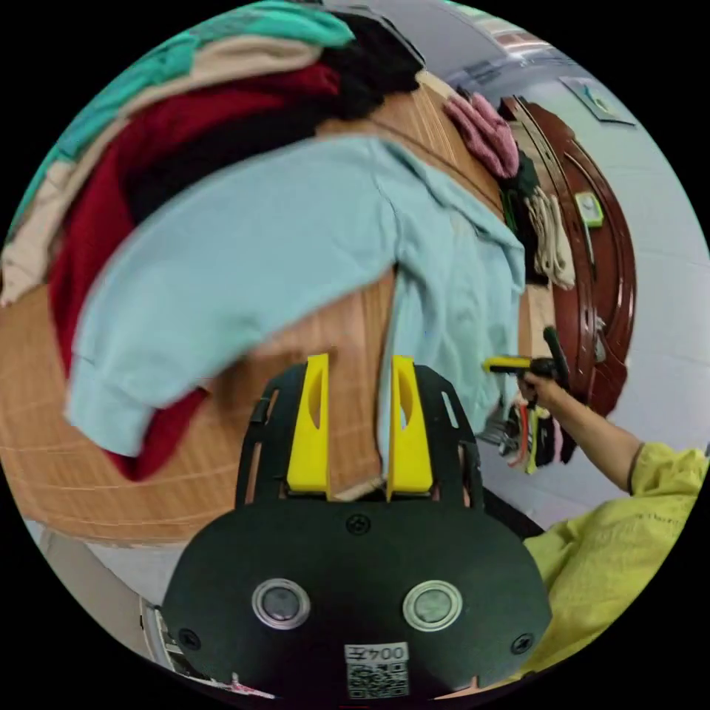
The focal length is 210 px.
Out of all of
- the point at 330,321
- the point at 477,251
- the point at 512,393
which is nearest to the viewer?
the point at 330,321

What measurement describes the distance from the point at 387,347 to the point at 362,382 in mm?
72

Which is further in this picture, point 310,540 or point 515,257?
point 515,257

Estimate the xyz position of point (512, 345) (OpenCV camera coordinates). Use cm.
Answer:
(53.8, -5.5, 60.3)

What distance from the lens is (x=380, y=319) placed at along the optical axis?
0.34 metres

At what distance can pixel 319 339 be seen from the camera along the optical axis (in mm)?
295

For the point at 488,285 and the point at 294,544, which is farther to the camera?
the point at 488,285

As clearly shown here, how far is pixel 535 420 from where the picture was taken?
80.1 centimetres

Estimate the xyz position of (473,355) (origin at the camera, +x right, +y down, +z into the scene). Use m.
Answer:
(0.295, -0.016, 0.479)

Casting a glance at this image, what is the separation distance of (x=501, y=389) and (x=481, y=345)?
0.24 m

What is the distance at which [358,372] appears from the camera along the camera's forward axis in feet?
1.09

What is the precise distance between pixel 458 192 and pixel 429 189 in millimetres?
112

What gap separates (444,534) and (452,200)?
1.869 ft

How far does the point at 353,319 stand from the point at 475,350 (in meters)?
0.35

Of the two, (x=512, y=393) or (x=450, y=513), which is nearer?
(x=450, y=513)

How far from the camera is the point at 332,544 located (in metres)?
0.04

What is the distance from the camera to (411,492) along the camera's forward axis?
0.203 ft

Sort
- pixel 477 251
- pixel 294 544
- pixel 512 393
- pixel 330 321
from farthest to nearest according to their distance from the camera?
pixel 512 393 > pixel 477 251 > pixel 330 321 > pixel 294 544

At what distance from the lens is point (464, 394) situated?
1.578 feet

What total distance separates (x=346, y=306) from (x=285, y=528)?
0.30 m

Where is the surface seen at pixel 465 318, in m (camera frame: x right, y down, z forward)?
(0.259, -0.103, 0.452)

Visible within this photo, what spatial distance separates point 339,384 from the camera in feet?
1.04

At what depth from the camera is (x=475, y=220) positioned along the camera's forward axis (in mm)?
420
